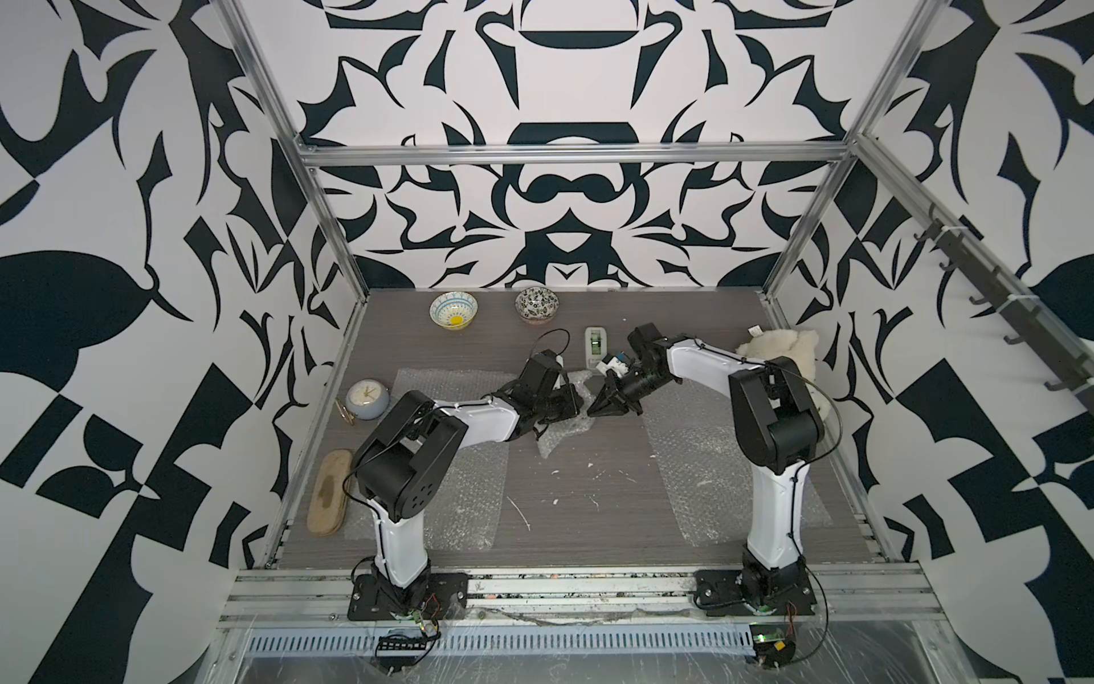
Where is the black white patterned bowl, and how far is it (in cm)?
(536, 305), 116.4 cm
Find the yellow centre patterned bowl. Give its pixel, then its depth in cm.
(454, 311), 116.3 cm
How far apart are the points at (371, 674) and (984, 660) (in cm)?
96.0
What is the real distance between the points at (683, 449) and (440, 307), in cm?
69.3
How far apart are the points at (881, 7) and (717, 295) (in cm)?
67.8
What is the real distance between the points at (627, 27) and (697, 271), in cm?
66.0
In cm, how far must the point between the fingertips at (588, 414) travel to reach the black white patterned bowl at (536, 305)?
36.5
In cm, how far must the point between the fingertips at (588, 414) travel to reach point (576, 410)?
8.8
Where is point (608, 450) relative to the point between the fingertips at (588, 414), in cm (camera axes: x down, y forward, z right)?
8.0, 0.9, 4.4
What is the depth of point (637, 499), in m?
0.865
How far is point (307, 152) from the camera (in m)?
0.931
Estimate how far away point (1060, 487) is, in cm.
56.8
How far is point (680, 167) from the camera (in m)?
0.994
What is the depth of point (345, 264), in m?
1.166
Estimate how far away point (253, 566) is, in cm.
81.6
